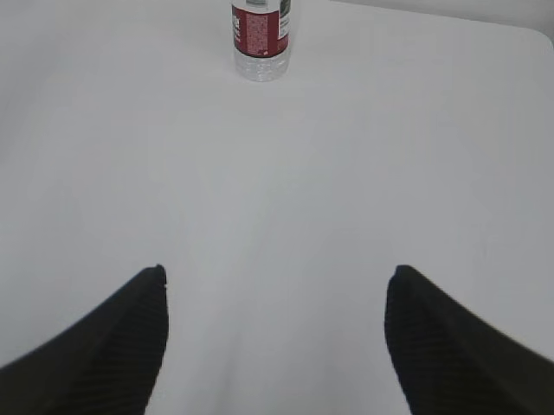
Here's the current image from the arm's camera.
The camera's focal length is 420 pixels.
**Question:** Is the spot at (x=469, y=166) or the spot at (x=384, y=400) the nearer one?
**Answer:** The spot at (x=384, y=400) is nearer.

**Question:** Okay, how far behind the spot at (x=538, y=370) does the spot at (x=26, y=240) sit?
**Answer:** The spot at (x=26, y=240) sits 298 millimeters further back.

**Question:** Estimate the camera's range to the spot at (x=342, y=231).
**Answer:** Roughly 382 millimeters from the viewpoint.

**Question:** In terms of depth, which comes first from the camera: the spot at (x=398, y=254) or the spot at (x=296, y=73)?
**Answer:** The spot at (x=398, y=254) is closest.

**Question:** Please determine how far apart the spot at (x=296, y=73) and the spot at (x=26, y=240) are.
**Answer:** I get 335 millimeters.

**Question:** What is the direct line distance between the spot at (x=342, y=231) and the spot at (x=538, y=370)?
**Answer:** Around 312 millimeters.

